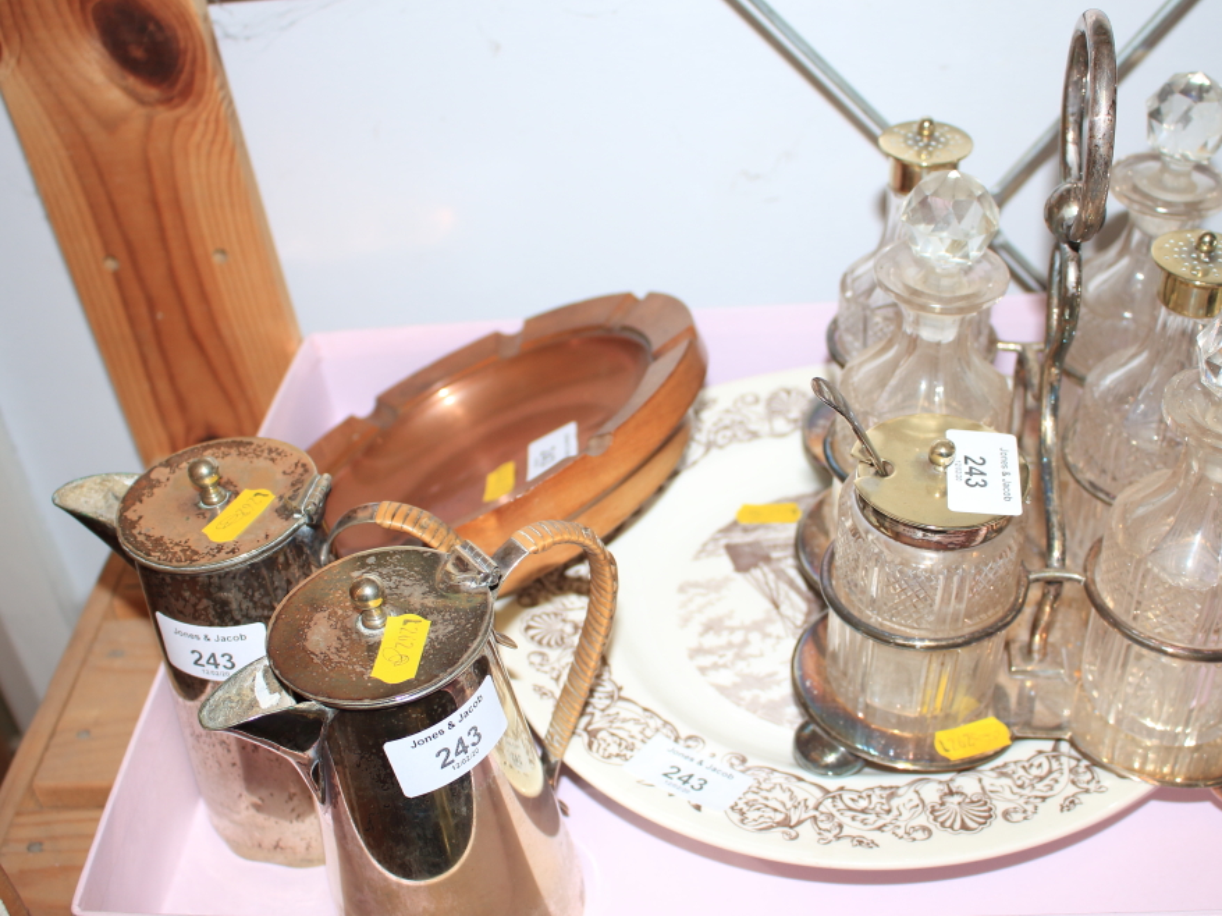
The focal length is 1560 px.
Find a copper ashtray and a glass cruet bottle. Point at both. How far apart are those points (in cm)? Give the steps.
Copper ashtray: pixel (522, 408), depth ~ 74.7 cm
Glass cruet bottle: pixel (1197, 560), depth ~ 52.8 cm
Gap across the image ~ 25.8 cm
Depth gap = 74.7 - 52.8 = 21.9 cm
Total distance = sqrt(gap across the image**2 + depth gap**2) = sqrt(25.8**2 + 21.9**2) = 33.8 cm
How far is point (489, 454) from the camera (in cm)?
73.5
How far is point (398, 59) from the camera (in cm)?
72.1
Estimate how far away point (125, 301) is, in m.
0.763
